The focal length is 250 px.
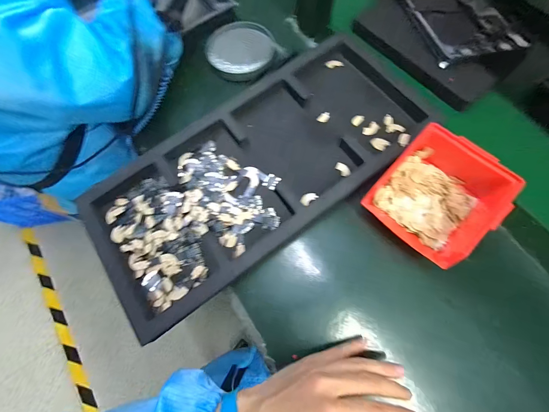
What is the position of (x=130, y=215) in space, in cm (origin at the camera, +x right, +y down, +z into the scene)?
(-20.2, 1.4, 35.4)

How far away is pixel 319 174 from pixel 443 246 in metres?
0.184

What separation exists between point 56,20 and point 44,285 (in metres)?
1.163

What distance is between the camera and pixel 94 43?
293 millimetres

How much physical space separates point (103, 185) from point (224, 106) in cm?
20.5

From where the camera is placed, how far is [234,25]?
445mm

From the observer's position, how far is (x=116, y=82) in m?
0.320

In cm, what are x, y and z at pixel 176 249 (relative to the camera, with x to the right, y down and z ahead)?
(-12.9, 5.8, 33.4)

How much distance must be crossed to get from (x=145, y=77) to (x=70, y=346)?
1.103 m

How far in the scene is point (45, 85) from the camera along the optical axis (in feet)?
0.953

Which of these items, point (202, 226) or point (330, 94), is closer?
point (202, 226)

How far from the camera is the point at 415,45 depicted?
41.7 cm

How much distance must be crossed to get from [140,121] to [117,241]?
19.1 centimetres

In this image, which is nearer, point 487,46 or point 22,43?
point 22,43

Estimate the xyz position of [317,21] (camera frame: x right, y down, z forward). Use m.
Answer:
(0.070, -0.301, 0.414)

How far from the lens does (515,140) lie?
449mm

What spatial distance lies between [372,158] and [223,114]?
22.3 centimetres

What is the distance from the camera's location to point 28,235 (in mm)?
1089

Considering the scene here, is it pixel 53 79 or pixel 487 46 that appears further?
pixel 487 46

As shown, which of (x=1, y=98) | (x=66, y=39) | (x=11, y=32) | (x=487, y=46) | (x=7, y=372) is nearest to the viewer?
(x=11, y=32)

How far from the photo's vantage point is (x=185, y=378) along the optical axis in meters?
0.285

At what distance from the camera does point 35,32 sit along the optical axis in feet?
0.866

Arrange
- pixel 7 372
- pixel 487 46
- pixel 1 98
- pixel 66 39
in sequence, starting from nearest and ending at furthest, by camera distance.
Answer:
pixel 66 39 < pixel 1 98 < pixel 487 46 < pixel 7 372
